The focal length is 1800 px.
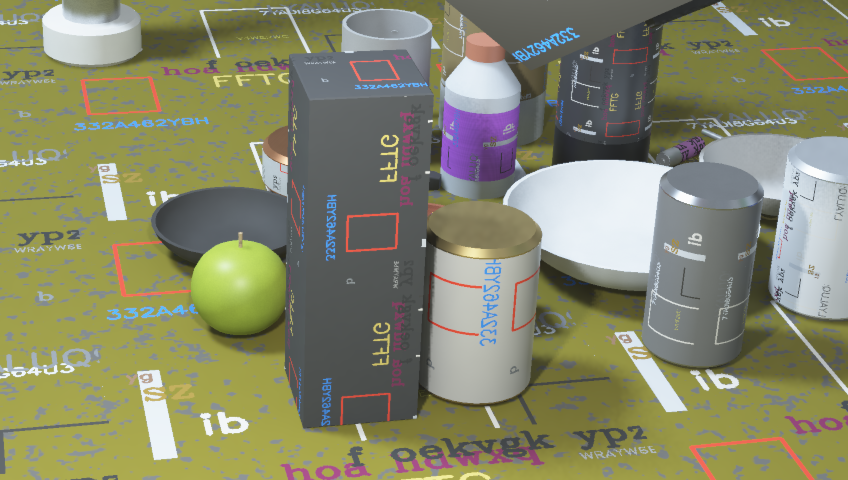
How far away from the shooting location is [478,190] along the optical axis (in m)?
1.39

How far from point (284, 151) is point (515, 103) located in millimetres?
179

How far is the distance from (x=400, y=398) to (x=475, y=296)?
0.08m

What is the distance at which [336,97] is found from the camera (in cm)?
99.6

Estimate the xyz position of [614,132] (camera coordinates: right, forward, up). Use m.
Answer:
(0.147, 1.391, 0.083)

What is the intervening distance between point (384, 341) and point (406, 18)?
44.2cm

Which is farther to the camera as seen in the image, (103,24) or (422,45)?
(103,24)

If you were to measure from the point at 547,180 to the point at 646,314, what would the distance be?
19.8cm

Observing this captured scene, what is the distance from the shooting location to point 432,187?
54.96 inches

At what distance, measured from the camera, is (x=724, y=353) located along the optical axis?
116.9 centimetres

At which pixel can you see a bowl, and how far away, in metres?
[221, 220], 1.320 metres

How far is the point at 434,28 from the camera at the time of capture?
172.4 cm

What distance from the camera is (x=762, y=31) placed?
5.774 ft

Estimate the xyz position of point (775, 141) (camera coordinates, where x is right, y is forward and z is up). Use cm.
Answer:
(28.3, 145.3, 7.9)

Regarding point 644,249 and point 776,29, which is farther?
point 776,29

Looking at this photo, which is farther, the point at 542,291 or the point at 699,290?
the point at 542,291

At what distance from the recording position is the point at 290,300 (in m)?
1.11

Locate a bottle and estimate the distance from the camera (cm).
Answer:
(480,123), 136.1 cm

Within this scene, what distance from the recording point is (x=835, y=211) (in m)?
1.20
